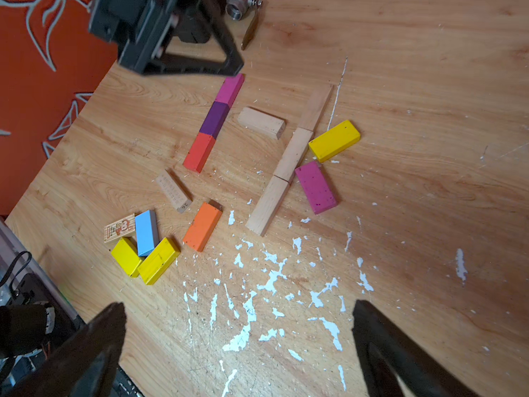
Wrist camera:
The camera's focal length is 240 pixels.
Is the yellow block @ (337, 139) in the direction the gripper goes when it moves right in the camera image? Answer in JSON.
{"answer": "yes"}

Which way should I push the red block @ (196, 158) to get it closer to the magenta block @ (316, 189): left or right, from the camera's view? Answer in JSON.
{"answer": "right"}

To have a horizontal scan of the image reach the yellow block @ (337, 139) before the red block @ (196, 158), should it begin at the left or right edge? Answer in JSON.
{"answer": "right"}

